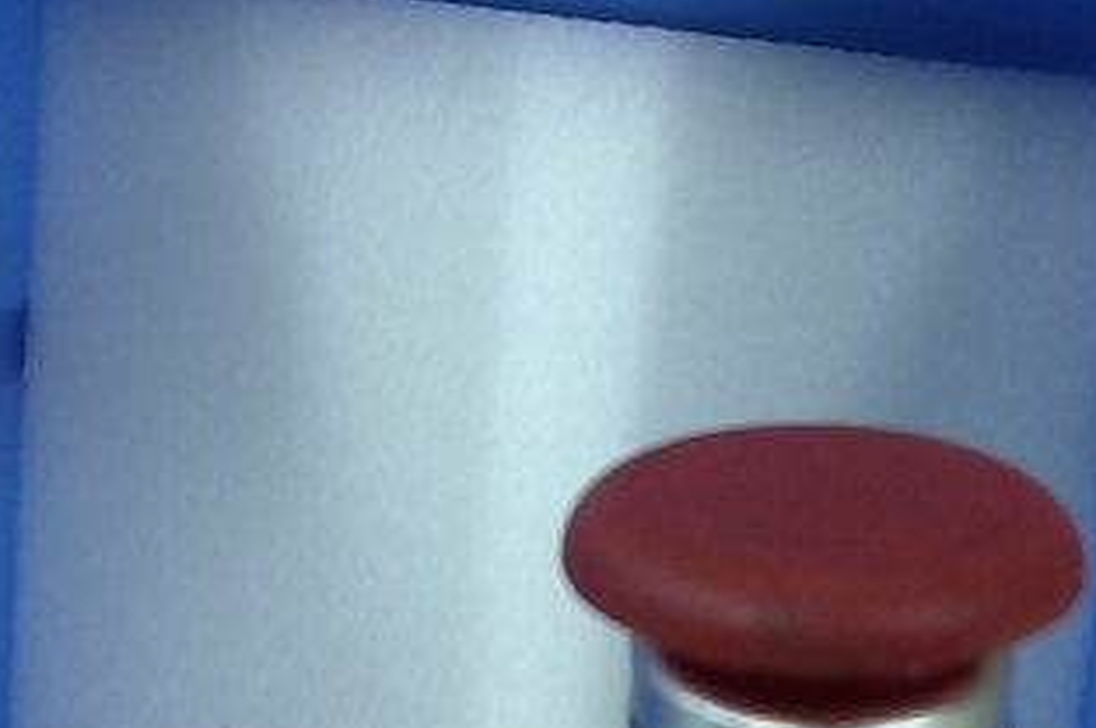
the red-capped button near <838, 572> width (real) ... 4.3 cm
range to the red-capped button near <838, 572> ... 12.8 cm
